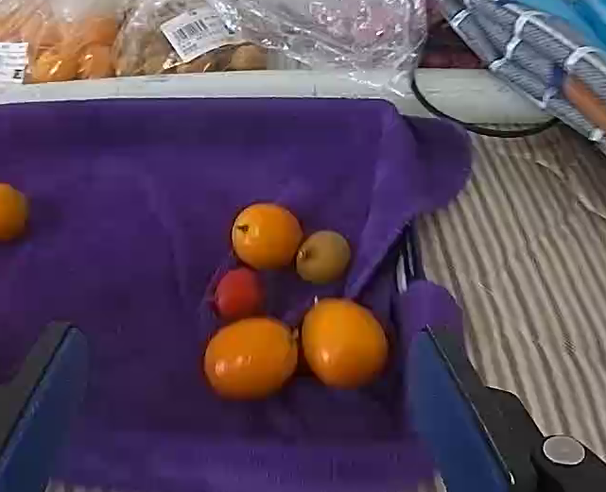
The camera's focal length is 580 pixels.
the spot at <469, 62> behind the spot at <247, 350> (depth) (millimetres): 156
closest to lens, the spot at <492, 223> or the spot at <281, 359>: spot at <281, 359>
the spot at <198, 8> depth from viewpoint (millimetres): 375
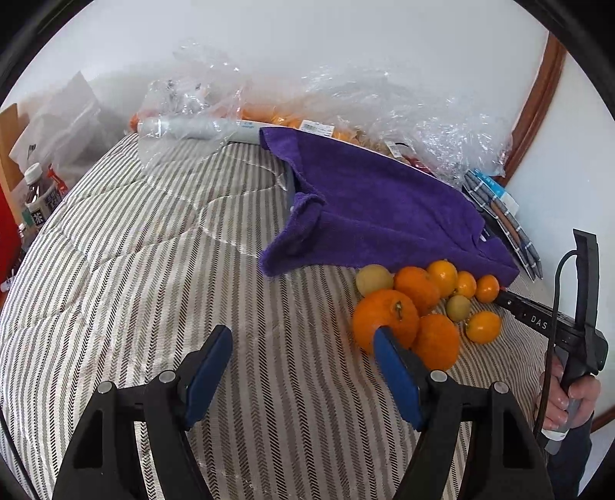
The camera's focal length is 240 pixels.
closest to lens, the spot at <306, 153> or the spot at <421, 284>: spot at <421, 284>
the spot at <120, 336> depth from viewpoint (millimetres): 101
